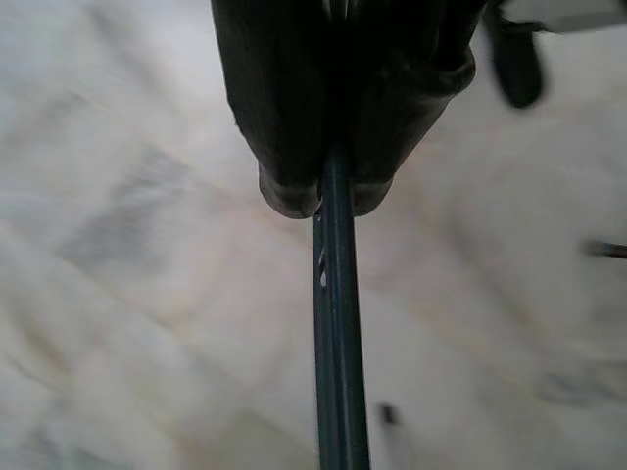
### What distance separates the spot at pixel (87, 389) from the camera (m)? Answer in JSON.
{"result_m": 0.712}

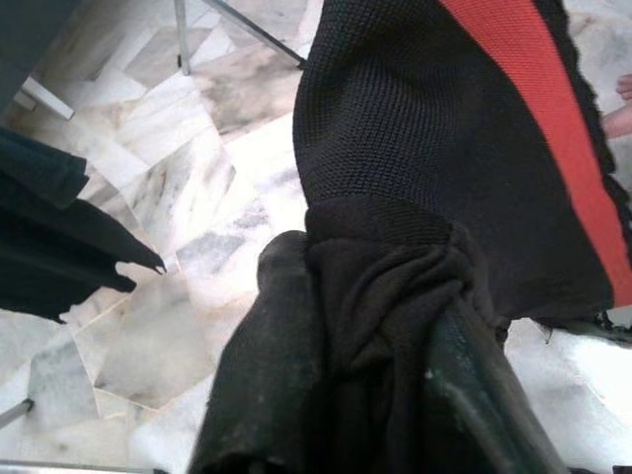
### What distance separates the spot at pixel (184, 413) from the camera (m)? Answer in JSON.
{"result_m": 0.867}

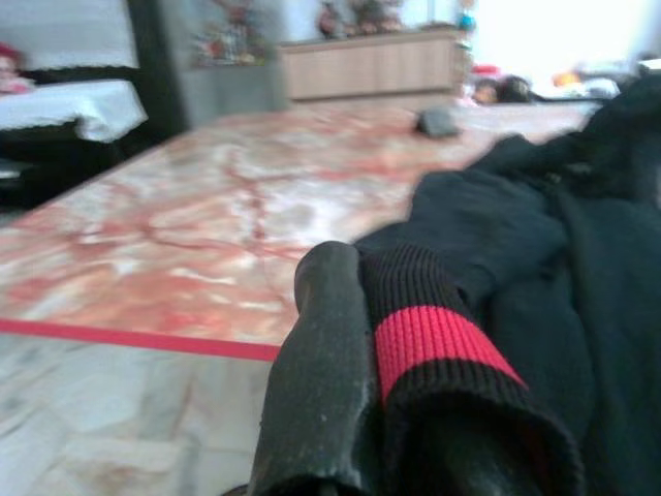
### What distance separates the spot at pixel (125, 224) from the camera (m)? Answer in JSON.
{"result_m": 0.471}

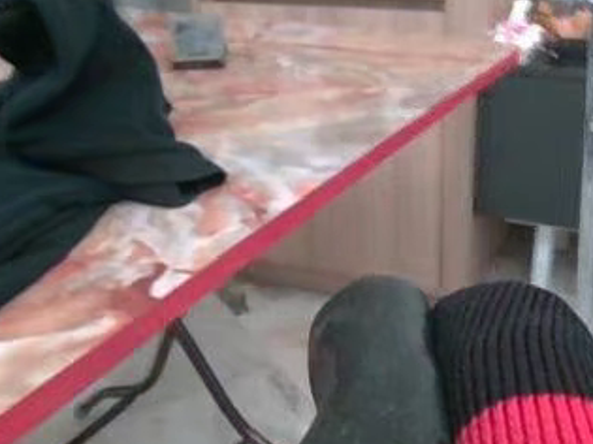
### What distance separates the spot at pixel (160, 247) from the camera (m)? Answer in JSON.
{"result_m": 0.427}

